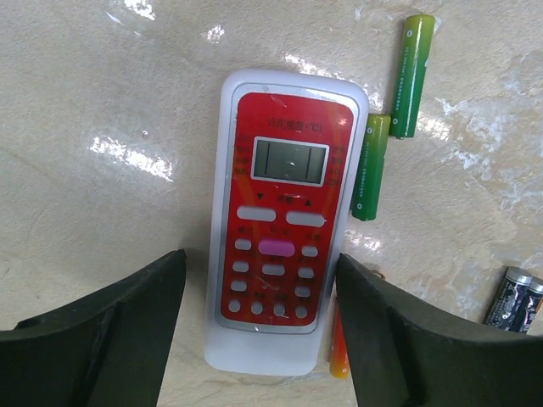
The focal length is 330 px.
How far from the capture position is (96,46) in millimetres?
123

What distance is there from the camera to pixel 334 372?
0.165 meters

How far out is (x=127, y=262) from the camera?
0.150 meters

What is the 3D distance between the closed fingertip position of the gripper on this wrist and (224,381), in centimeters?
7.6

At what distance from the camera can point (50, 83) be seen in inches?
4.95

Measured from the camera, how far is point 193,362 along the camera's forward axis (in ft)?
0.555

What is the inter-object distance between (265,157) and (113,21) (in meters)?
0.076

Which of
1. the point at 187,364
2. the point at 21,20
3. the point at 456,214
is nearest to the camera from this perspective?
the point at 21,20

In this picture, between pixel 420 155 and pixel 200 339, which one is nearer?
pixel 420 155

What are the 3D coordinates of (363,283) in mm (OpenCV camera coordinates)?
(28, 25, 107)

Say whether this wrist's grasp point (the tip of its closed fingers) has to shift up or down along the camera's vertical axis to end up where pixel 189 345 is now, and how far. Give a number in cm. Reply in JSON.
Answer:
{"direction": "down", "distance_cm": 4.6}

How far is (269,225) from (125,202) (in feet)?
0.211

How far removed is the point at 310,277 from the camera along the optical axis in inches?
5.30

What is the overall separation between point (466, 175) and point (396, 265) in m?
0.050

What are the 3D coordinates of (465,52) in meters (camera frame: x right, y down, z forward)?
(0.074, -0.060, 0.128)

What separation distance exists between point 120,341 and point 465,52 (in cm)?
15.5

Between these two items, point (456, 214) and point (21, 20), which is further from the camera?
point (456, 214)

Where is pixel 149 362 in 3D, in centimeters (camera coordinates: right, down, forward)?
(-4.1, 5.1, 10.6)

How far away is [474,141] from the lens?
138 mm

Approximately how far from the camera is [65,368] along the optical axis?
0.208 ft

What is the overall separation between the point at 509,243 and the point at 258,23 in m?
0.148

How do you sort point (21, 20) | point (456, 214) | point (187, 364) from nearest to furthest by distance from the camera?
point (21, 20) → point (456, 214) → point (187, 364)

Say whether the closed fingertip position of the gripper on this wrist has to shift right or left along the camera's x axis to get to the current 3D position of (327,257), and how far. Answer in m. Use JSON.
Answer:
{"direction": "right", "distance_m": 0.028}

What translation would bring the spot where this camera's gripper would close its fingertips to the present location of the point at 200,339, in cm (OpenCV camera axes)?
(-3.0, 4.2, 1.7)

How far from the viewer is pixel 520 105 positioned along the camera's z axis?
13.5 cm

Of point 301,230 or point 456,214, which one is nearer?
point 301,230

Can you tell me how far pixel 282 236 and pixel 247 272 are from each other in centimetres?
2.1
